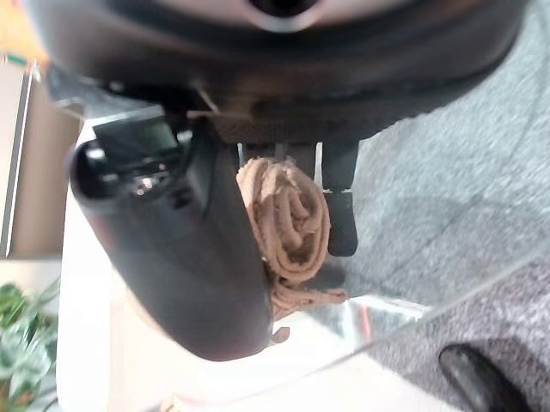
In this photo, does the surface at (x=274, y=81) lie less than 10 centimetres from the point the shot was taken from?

yes

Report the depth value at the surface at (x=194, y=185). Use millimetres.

63 millimetres

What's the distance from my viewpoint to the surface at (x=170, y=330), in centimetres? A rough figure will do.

8 centimetres

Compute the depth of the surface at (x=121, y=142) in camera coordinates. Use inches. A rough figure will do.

2 inches

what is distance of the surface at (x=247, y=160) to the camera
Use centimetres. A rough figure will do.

12 centimetres

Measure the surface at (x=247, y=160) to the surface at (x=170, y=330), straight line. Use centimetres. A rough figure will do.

7 centimetres

